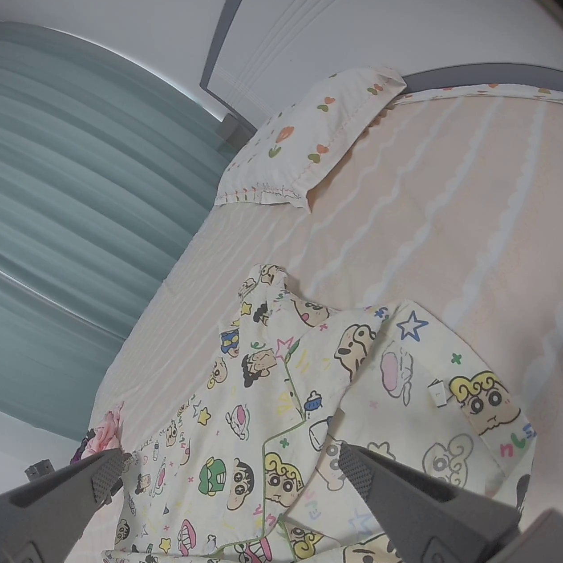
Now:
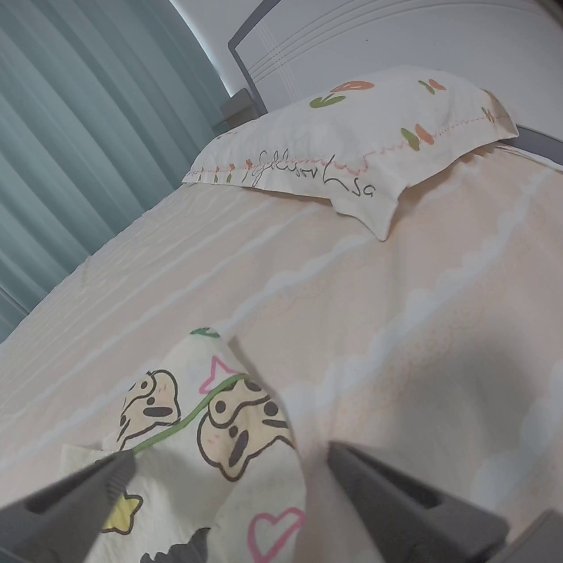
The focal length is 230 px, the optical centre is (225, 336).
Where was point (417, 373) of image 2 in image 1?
[311, 251]
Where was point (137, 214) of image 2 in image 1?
[187, 238]
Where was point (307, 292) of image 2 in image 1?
[285, 245]
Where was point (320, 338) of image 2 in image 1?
[288, 256]
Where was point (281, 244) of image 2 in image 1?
[276, 230]
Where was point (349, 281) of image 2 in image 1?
[297, 235]
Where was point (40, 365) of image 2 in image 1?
[170, 337]
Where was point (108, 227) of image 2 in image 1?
[168, 255]
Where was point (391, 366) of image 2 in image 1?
[305, 253]
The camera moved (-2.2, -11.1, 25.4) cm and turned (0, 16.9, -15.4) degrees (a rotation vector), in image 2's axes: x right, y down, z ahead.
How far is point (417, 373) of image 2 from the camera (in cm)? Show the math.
In image 1: (311, 251)
Lens distortion: too large to triangulate
Estimated depth ≈ 7.7 cm
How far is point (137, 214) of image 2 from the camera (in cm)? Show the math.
In image 1: (187, 238)
Lens distortion: too large to triangulate
Estimated depth ≈ 109.8 cm
